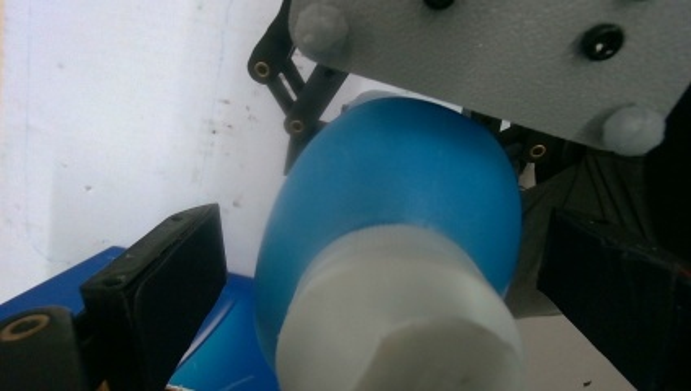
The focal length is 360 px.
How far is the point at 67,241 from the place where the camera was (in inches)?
15.12

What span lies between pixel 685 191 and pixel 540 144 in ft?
1.299

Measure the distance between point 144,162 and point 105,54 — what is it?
0.106 metres

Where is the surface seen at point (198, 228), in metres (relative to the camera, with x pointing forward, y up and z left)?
(0.101, -0.009, 0.042)

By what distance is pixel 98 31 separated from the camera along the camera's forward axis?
1.085ft

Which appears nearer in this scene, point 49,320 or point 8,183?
point 49,320

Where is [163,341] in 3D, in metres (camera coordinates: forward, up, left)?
(0.085, -0.035, 0.044)

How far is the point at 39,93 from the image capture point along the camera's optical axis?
0.345 m

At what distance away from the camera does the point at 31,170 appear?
1.196 ft

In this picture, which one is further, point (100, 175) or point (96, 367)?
point (100, 175)

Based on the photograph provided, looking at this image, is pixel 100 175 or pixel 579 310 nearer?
pixel 579 310

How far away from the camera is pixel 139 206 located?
1.222 ft

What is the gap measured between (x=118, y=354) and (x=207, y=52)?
0.320m

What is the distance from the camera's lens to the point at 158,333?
0.271 feet

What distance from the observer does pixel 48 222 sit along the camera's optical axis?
379mm

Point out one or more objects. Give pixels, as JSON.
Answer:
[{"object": "white cap", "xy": [400, 318]}]

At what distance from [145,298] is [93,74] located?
0.359 m

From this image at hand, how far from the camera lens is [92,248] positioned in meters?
0.385
